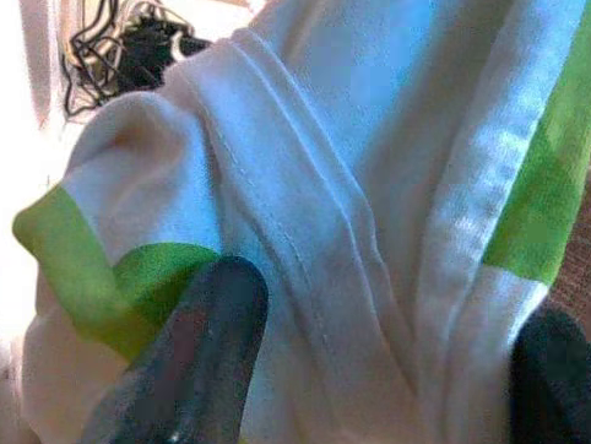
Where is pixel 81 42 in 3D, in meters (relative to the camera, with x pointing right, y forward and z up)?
(-0.246, 0.593, 0.207)

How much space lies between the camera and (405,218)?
0.092 m

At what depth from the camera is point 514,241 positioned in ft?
0.254

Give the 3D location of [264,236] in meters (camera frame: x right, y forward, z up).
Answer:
(-0.006, 0.100, -0.003)

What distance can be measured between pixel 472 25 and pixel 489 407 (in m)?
0.072

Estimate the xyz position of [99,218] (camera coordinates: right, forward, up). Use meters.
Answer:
(-0.041, 0.108, 0.001)

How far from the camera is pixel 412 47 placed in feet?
0.335

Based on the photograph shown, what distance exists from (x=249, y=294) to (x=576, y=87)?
0.068 m

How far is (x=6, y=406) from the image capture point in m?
0.308

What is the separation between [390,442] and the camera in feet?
0.290

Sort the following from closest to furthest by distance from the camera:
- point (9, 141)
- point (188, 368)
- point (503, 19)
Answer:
1. point (188, 368)
2. point (503, 19)
3. point (9, 141)

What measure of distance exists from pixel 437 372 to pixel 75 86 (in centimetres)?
61.3

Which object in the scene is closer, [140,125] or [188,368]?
[188,368]

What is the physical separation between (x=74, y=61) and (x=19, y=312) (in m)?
0.387

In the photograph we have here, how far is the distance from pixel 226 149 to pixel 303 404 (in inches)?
2.09

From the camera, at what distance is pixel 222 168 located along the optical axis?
10.2 centimetres

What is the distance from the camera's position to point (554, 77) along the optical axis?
0.279 feet

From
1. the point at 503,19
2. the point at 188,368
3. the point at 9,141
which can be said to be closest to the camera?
the point at 188,368

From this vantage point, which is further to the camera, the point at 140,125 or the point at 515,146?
the point at 140,125

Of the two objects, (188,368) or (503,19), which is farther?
(503,19)

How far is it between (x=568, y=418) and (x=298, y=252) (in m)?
0.055

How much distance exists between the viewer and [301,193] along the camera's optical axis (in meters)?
0.099

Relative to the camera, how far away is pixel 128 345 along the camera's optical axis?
0.101 m
